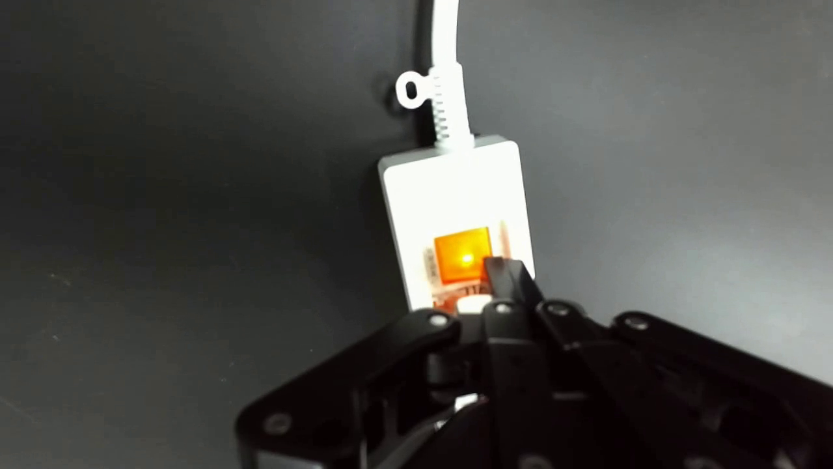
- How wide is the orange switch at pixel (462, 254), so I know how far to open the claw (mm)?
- About 21 millimetres.
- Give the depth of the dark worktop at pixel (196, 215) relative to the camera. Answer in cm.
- Looks like 19.5 centimetres.
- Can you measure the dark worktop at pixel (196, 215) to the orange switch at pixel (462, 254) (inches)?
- Just about 4.3 inches.
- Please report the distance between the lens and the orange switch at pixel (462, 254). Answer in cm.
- About 17.7 centimetres.
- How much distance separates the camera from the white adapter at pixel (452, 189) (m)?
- Somewhere near 0.171 metres.
